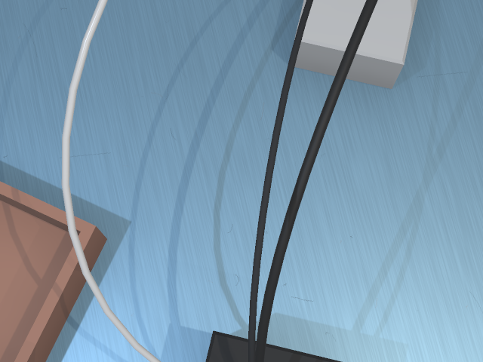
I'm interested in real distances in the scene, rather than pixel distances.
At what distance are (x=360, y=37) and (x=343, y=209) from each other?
0.827ft

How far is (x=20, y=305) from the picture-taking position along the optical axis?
67.1 centimetres

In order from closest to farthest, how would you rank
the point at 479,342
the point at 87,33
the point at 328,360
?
the point at 87,33, the point at 328,360, the point at 479,342

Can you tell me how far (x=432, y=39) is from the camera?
28.27 inches

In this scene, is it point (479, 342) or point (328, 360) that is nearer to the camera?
point (328, 360)

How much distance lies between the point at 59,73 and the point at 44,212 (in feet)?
0.425

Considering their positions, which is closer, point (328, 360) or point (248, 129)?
point (328, 360)

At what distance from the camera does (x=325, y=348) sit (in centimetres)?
66.8

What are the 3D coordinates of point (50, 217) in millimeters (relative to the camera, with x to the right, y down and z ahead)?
(-127, 24, 631)

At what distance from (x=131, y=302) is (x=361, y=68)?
0.235 metres

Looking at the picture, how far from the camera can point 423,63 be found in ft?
2.342

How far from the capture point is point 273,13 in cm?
72.2

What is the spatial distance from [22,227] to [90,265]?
0.195 feet

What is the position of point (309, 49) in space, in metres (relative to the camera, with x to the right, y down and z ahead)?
(0.048, -0.093, 0.668)

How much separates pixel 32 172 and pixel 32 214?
34mm

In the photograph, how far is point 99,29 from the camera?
28.32 inches

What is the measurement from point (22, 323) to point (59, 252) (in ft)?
0.186

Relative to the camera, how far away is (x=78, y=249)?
1.607ft

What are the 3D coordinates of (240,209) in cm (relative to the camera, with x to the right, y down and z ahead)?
(-0.1, 2.1, 68.9)

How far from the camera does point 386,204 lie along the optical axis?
2.265 ft

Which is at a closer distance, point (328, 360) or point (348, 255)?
point (328, 360)

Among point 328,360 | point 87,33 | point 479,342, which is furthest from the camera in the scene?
point 479,342

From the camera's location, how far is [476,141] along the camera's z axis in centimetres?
70.1
